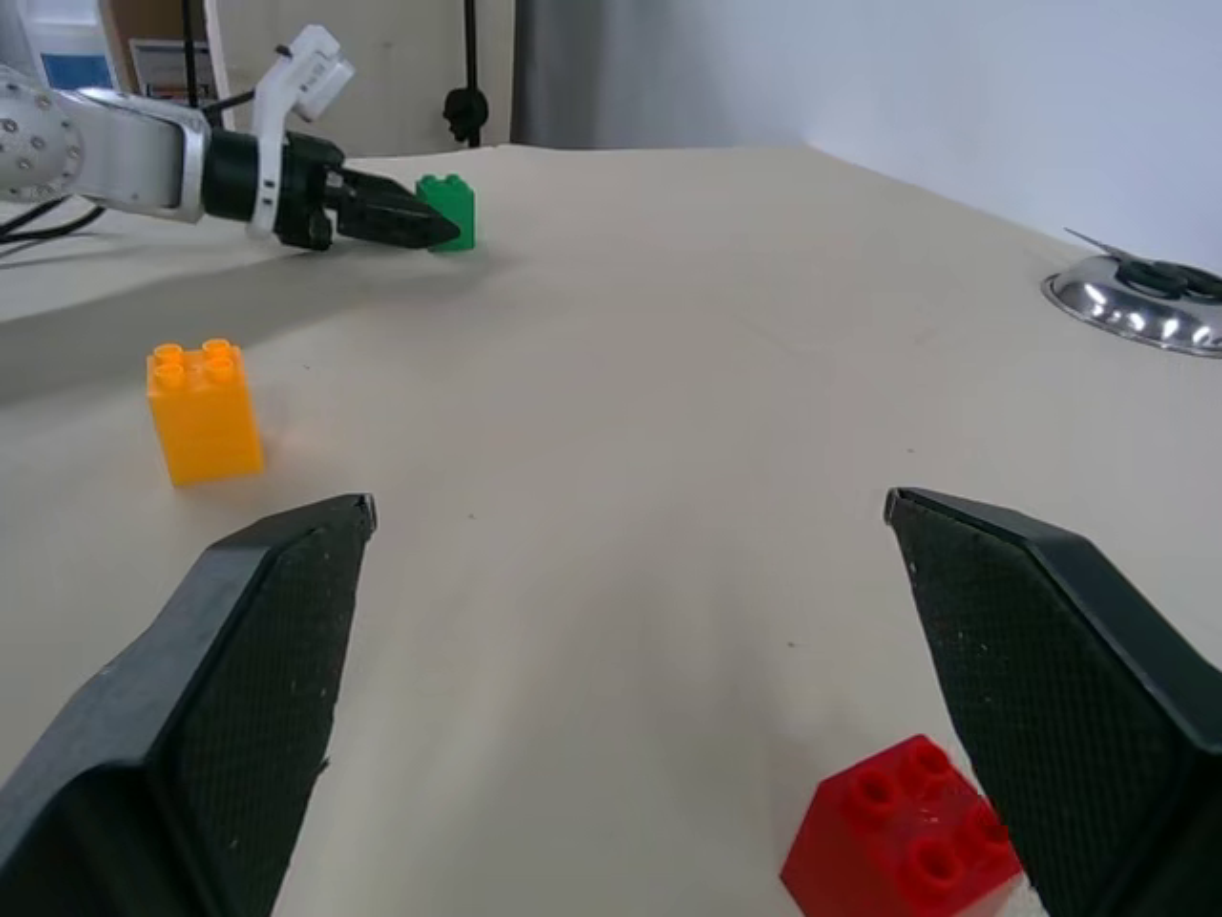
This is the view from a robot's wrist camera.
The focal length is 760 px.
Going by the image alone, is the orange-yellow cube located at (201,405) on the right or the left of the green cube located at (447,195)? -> left
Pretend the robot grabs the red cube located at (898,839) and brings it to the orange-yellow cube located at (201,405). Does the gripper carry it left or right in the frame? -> left
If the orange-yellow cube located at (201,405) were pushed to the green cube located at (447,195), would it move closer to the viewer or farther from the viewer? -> farther
